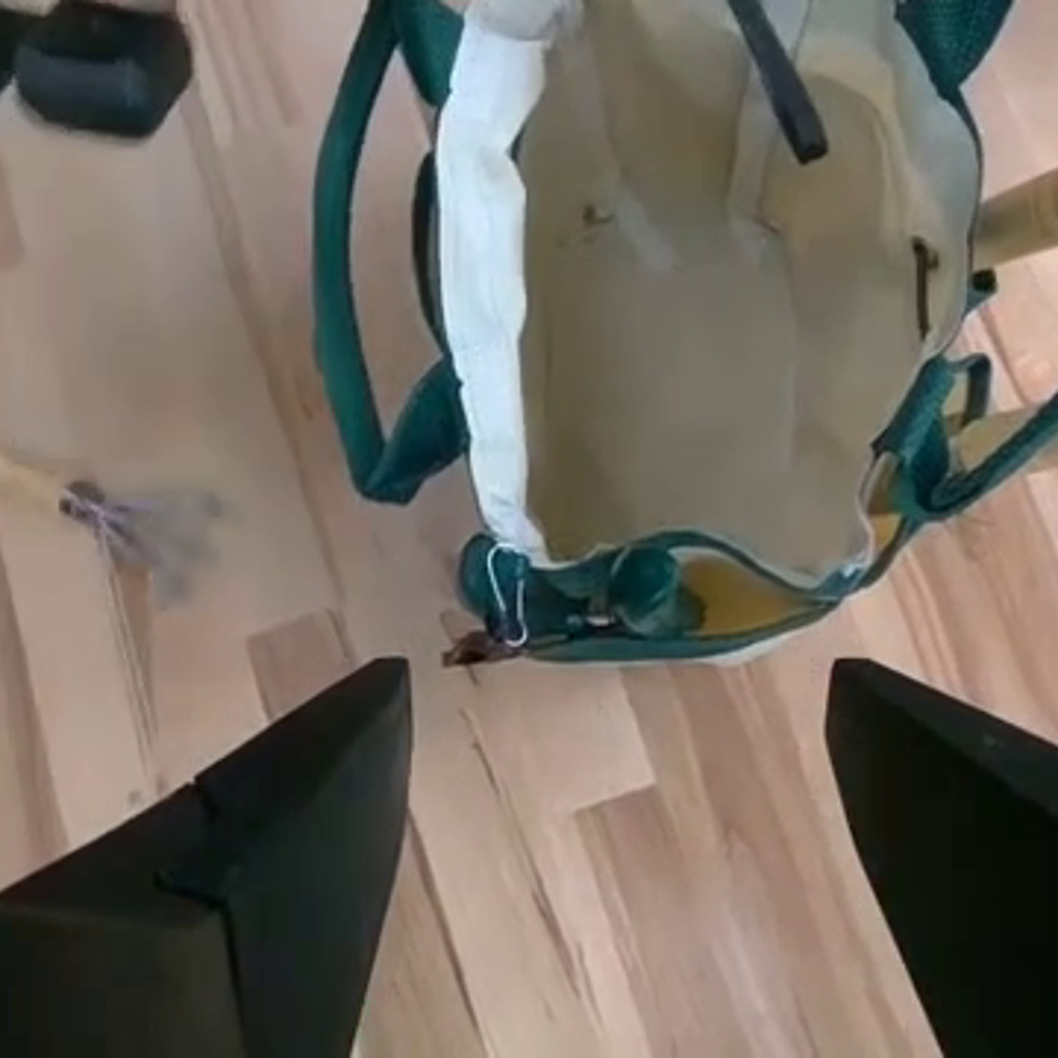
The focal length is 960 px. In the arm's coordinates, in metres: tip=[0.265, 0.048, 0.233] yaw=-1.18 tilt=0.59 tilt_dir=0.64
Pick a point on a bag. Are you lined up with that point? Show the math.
Bag: at (700, 295)
Going straight down, the gripper lands at: (688, 718)
Offset right in the picture ≈ 0.010 m
Offset up in the picture ≈ 0.163 m
Picture right, in the arm's axes = (cos(yaw), sin(yaw)) = (cos(-1.18), sin(-1.18)) = (0.381, -0.925)
Picture up, in the arm's axes = (-sin(yaw), cos(yaw)) = (0.925, 0.381)
Move = offset right · picture right + offset up · picture up = 0.010 · (0.381, -0.925) + 0.163 · (0.925, 0.381) = (0.155, 0.053) m
Goal = tip + move = (0.265, 0.048) + (0.155, 0.053) = (0.420, 0.101) m
Distance to move = √(0.155² + 0.053²) = 0.164 m
Lined up (within 0.02 m)? 0.164 ≥ 0.02, so no
